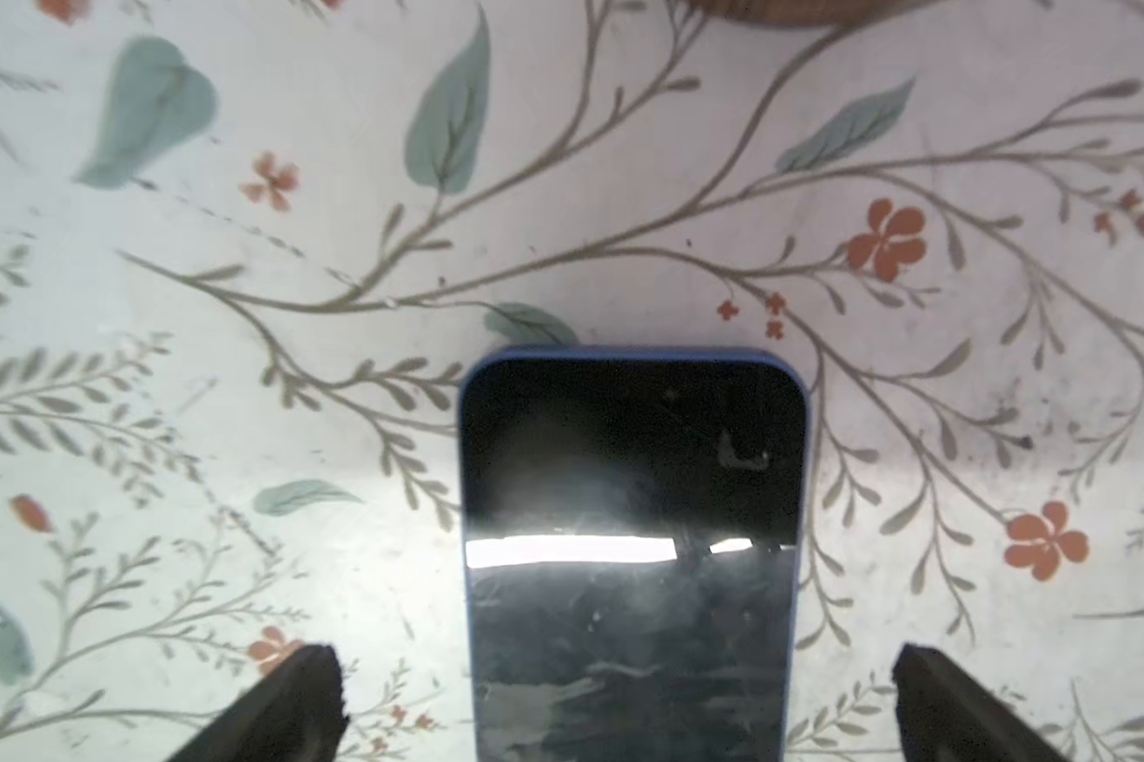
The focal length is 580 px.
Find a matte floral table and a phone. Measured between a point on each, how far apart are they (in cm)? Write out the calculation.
Matte floral table: at (63, 383), depth ≈ 12.6 cm
Phone: at (632, 608), depth ≈ 12.8 cm
Difference across the image ≈ 13.2 cm
Depth difference = 12.8 − 12.6 = 0.2 cm
Total distance = √(difference across the image² + depth difference²) = √(13.2² + 0.2²) = 13.2 cm
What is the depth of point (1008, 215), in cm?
11.9
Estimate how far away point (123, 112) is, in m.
0.116
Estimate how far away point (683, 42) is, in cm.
11.3
